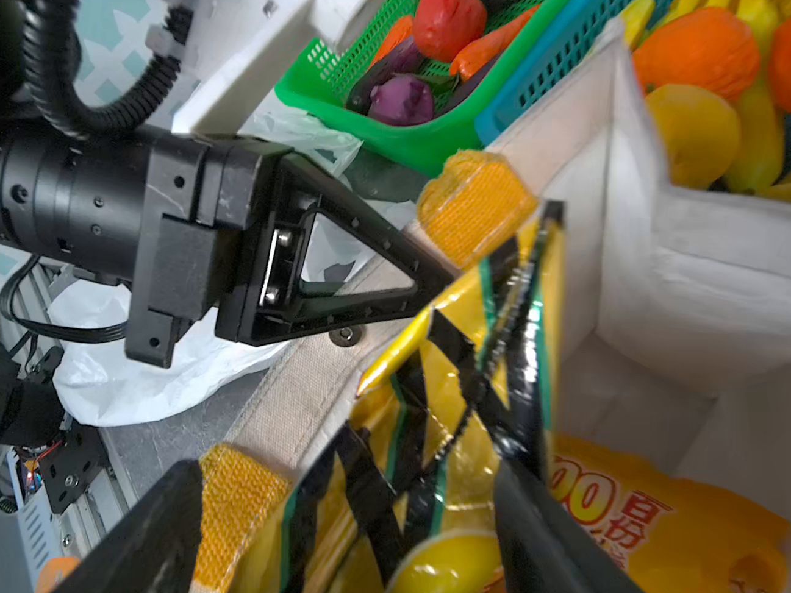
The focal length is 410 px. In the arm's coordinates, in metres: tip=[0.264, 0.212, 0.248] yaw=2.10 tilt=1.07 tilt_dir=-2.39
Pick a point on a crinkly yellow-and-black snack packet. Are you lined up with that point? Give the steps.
Crinkly yellow-and-black snack packet: at (462, 311)
Where the gripper would land if lowered vertically: (353, 490)
Gap right in the picture ≈ 0.033 m
Gap up in the picture ≈ 0.035 m
Picture right, in the arm's axes = (cos(yaw), sin(yaw)) = (cos(2.10), sin(2.10)) = (-0.505, 0.863)
Picture up, in the arm's axes = (-sin(yaw), cos(yaw)) = (-0.863, -0.505)
Move = gap right × picture right + gap up × picture up = 0.033 × (-0.505, 0.863) + 0.035 × (-0.863, -0.505) = (-0.047, 0.011) m
Goal = tip + move = (0.264, 0.212) + (-0.047, 0.011) = (0.217, 0.223) m
Distance to move = √((-0.047)² + 0.011²) = 0.048 m
Lined up (within 0.02 m)? 0.048 ≥ 0.02, so no
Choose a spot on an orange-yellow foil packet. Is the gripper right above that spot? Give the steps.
Orange-yellow foil packet: at (659, 531)
Where the gripper would land if lowered vertically: (353, 490)
Gap right in the picture ≈ 0.084 m
Gap up in the picture ≈ -0.010 m
Picture right, in the arm's axes = (cos(yaw), sin(yaw)) = (cos(2.10), sin(2.10)) = (-0.505, 0.863)
Picture up, in the arm's axes = (-sin(yaw), cos(yaw)) = (-0.863, -0.505)
Move = gap right × picture right + gap up × picture up = 0.084 × (-0.505, 0.863) + (-0.010) × (-0.863, -0.505) = (-0.034, 0.078) m
Goal = tip + move = (0.264, 0.212) + (-0.034, 0.078) = (0.230, 0.290) m
Distance to move = √((-0.034)² + 0.078²) = 0.085 m
Lined up (within 0.02 m)? 0.085 ≥ 0.02, so no
